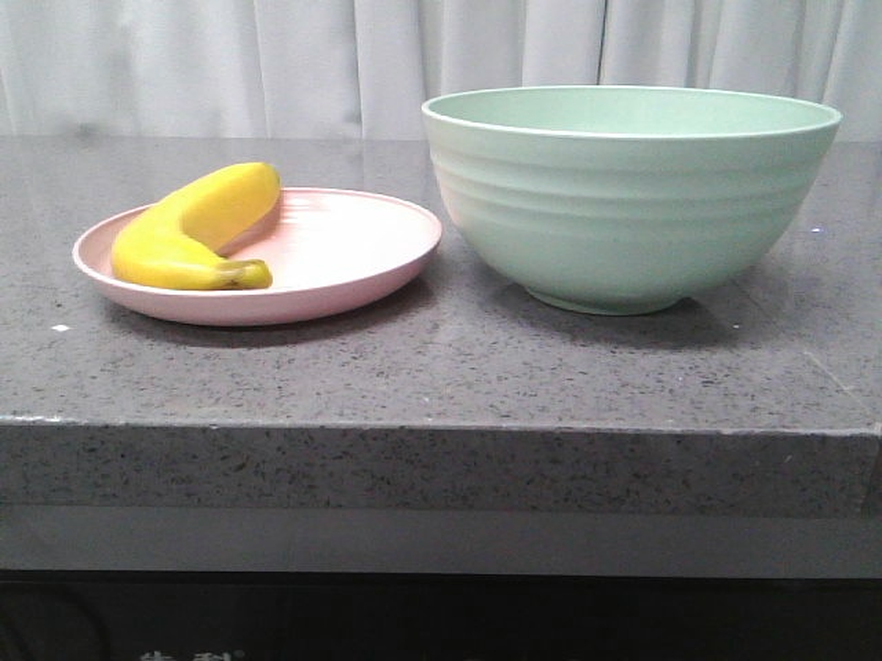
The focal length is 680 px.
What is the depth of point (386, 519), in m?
0.293
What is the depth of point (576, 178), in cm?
26.6
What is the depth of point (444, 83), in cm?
81.5
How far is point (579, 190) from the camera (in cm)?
26.9
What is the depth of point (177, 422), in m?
0.256
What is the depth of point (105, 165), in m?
0.854
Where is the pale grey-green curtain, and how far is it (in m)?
(828, 51), 0.814 m
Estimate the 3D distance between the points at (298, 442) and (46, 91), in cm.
78.5
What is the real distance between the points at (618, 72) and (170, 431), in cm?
71.3
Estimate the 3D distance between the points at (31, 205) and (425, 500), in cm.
85.3
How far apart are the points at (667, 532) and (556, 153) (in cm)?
16.8
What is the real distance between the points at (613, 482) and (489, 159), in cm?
14.0
